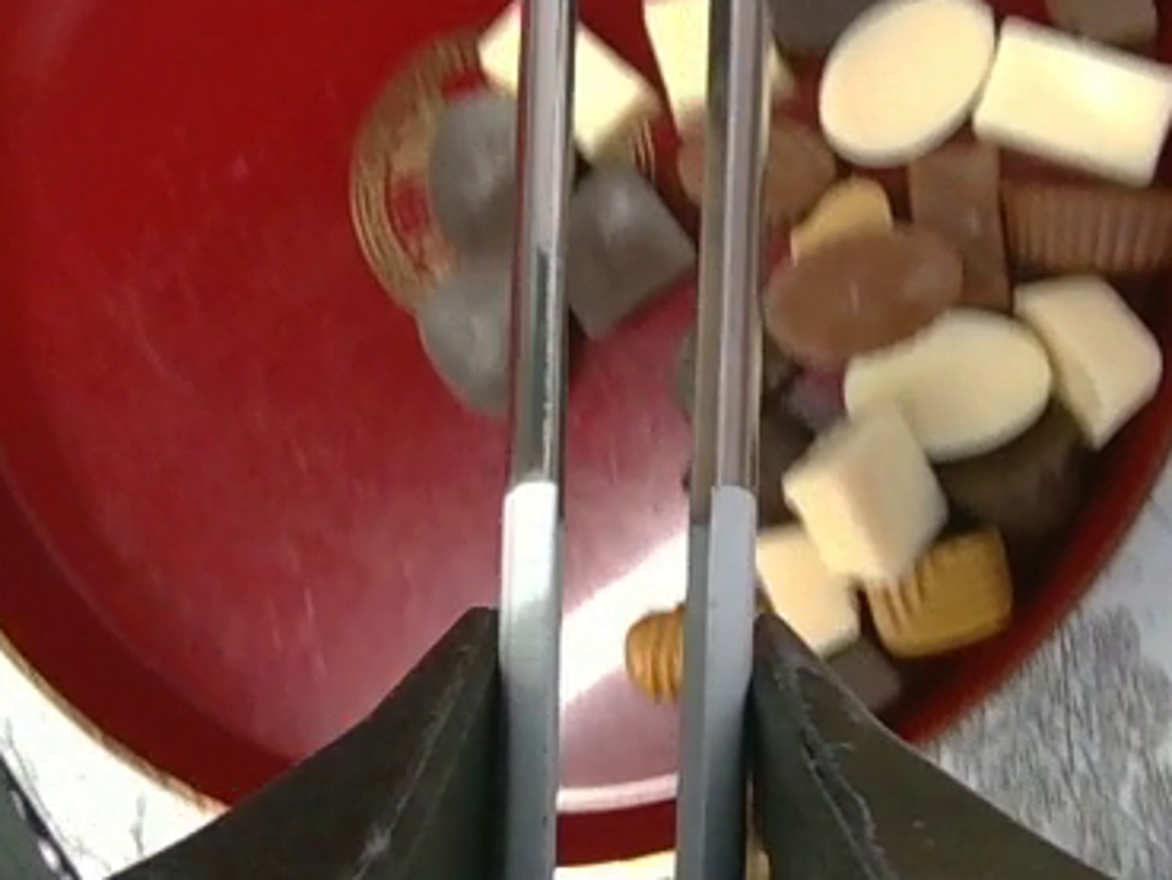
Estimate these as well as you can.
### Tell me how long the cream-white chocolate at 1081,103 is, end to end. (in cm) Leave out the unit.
3.5

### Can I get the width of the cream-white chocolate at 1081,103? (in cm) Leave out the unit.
2.3

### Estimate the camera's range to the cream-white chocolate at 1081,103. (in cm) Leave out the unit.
26.8

